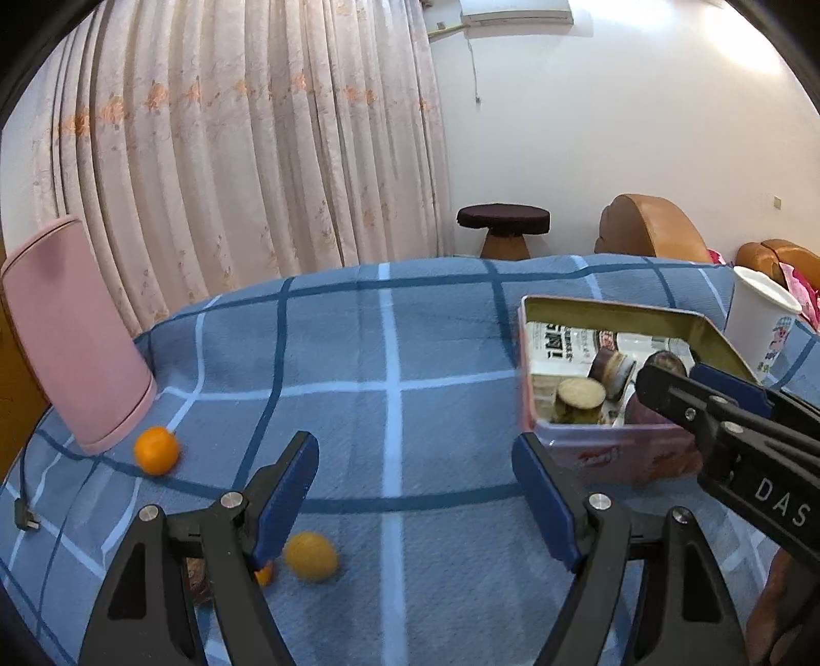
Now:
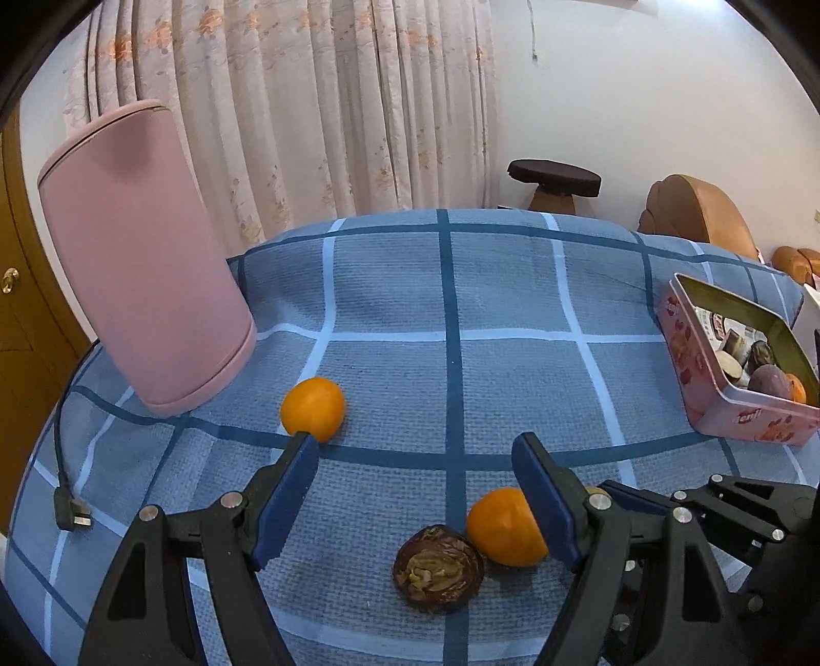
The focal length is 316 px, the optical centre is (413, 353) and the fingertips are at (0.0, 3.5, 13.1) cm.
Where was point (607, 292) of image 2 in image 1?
[444, 332]
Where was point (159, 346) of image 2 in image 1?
[81, 401]
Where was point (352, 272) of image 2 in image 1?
[213, 343]
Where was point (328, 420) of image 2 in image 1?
[160, 459]
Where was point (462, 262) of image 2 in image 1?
[294, 325]
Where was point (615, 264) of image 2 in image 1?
[455, 301]
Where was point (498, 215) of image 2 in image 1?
[333, 275]
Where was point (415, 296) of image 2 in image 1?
[254, 360]
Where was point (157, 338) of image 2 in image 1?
[79, 395]
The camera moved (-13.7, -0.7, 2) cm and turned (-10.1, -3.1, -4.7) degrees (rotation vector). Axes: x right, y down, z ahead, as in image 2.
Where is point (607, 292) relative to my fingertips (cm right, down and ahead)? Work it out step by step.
Match in image 1: (444, 332)
Lens distortion: too large to triangulate
Estimated depth ~ 25.2 cm
Right of the camera ~ 18.3 cm
Down from the camera ~ -5.7 cm
Offset = (right, down, depth) - fingertips = (18.3, -5.7, 25.2) - (0.0, 3.5, 13.1) = (18.3, -9.2, 12.1) cm
Between the fingers? no
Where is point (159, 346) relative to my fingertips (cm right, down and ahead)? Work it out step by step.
Match in image 1: (81, 401)
Lens distortion: too large to triangulate
Estimated depth ~ 17.0 cm
Right of the camera ~ -18.0 cm
Down from the camera ~ -0.5 cm
Offset = (right, down, depth) - fingertips = (-18.0, -0.5, 17.0) - (0.0, 3.5, 13.1) = (-18.0, -4.0, 3.9) cm
Between the fingers? no
